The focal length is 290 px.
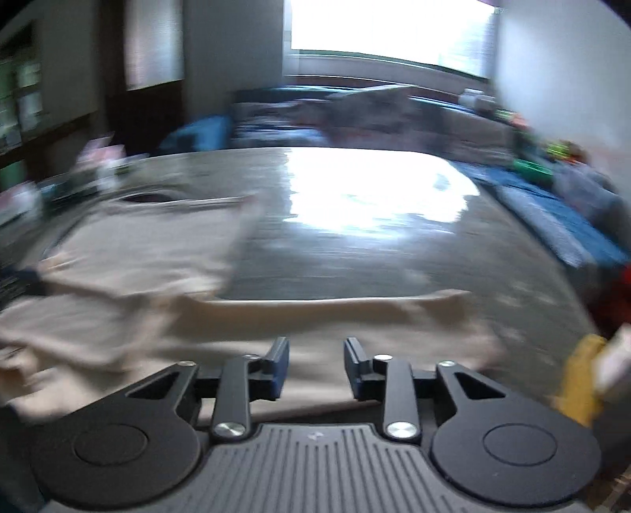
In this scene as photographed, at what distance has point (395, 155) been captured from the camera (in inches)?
23.16

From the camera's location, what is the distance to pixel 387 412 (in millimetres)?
63

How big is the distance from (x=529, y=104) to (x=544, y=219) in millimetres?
1578

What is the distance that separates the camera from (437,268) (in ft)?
0.934

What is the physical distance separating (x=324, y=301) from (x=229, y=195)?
10.27 inches

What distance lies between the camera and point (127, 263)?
27.4 cm

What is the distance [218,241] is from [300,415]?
208mm

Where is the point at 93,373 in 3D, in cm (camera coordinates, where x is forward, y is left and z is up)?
(16.4, 16.9, -7.6)

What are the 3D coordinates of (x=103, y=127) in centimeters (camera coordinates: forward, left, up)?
(186.0, 190.9, 130.8)

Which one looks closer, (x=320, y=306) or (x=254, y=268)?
(x=320, y=306)

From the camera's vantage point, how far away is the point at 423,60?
2.253 metres

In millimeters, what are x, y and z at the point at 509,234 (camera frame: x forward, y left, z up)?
(350, -276, 55)

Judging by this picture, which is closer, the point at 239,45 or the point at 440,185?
the point at 440,185

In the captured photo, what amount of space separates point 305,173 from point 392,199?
156 mm

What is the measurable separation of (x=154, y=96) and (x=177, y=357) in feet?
8.763

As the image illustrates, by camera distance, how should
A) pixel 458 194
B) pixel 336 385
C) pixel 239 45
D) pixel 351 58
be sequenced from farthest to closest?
pixel 351 58, pixel 239 45, pixel 458 194, pixel 336 385

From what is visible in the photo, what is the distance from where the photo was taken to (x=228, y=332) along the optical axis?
20.2 centimetres

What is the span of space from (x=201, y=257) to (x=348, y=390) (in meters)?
0.193

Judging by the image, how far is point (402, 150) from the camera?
72.35 inches

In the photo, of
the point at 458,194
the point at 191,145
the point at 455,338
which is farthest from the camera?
the point at 191,145

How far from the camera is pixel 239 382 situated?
3.01 inches

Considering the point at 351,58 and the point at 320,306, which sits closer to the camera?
the point at 320,306

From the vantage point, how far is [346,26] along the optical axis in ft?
6.720
